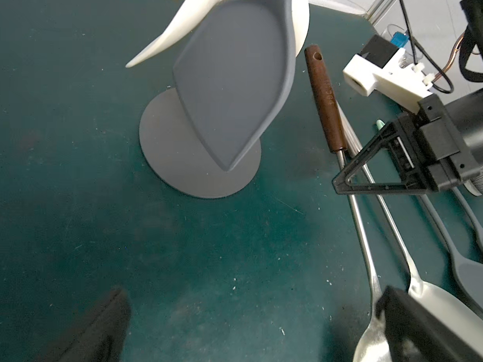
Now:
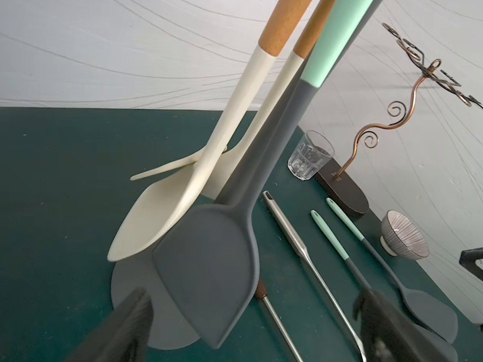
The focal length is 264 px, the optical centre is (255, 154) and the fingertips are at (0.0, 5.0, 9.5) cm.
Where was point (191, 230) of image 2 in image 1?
[215, 28]
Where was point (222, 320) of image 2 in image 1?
[239, 135]
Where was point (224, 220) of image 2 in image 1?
[256, 6]
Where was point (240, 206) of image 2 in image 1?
out of view
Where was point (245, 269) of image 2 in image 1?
[275, 74]
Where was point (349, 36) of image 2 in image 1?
out of view
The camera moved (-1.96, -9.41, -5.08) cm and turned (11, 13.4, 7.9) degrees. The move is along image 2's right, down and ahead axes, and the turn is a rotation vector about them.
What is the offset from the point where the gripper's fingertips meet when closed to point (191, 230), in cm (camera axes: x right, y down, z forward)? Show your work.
In image 1: (215, 28)
Lens distortion: small, but non-square pixels can throw off triangulation
Estimated depth ≈ 21.8 cm
Right of the camera ≈ -5.3 cm
Down from the camera ≈ 5.9 cm
From the fingertips = (right, down, depth) - fingertips = (-5.3, 5.9, 21.8) - (0.0, 5.0, 9.5) = (-5.3, 0.9, 12.3) cm
Between the fingers? no
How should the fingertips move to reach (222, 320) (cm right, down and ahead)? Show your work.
In image 1: (239, 135)
Lens distortion: small, but non-square pixels can throw off triangulation
Estimated depth ≈ 20.0 cm
Right of the camera ≈ -2.5 cm
Down from the camera ≈ 11.8 cm
From the fingertips = (right, down, depth) - fingertips = (-2.5, 11.8, 20.0) - (0.0, 5.0, 9.5) = (-2.5, 6.8, 10.5) cm
Between the fingers? no
